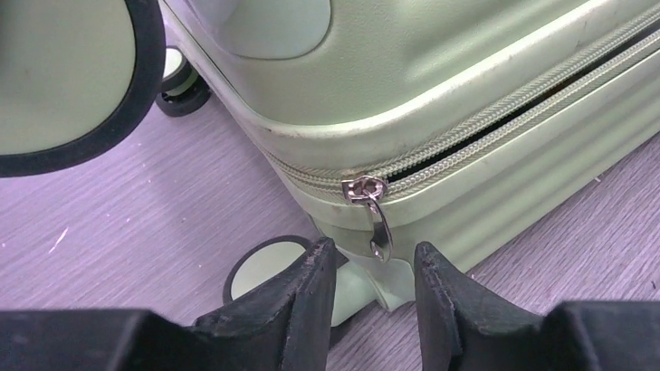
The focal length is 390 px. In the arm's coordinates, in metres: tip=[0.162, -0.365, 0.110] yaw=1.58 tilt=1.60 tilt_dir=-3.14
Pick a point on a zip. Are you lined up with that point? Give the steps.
Zip: at (406, 173)
Spot straight below the gripper: (374, 249)
Offset right in the picture ≈ 0.016 m
Offset up in the picture ≈ 0.007 m
Picture right, in the arm's axes = (cos(yaw), sin(yaw)) = (cos(1.58), sin(1.58)) = (-0.009, 1.000)
Picture up, in the arm's axes = (-sin(yaw), cos(yaw)) = (-1.000, -0.009)
Move = offset right × picture right + offset up × picture up = 0.016 × (-0.009, 1.000) + 0.007 × (-1.000, -0.009) = (-0.007, 0.016) m
Goal = tip + move = (0.162, -0.365) + (-0.007, 0.016) = (0.155, -0.349) m
Distance to move = √((-0.007)² + 0.016²) = 0.017 m
Lined up (within 0.02 m)? 0.017 < 0.02, so yes
